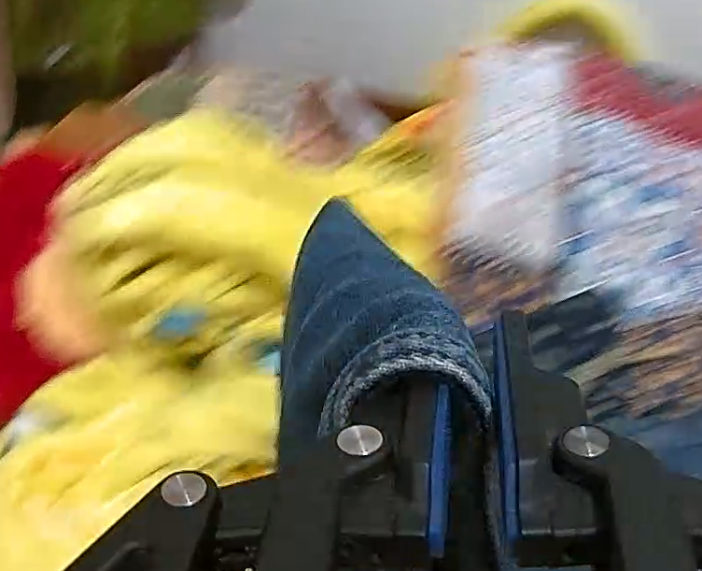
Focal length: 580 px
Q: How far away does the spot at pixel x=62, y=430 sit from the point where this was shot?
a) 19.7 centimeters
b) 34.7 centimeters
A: b) 34.7 centimeters
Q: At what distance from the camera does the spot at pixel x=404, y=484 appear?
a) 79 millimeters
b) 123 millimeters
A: a) 79 millimeters
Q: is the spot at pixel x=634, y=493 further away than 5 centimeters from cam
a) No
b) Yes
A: b) Yes
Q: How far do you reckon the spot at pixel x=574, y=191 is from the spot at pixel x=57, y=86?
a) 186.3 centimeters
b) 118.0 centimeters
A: b) 118.0 centimeters
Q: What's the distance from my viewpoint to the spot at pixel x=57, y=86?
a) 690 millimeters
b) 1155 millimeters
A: b) 1155 millimeters
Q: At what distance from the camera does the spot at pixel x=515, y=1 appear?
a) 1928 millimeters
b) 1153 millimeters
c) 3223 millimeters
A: b) 1153 millimeters
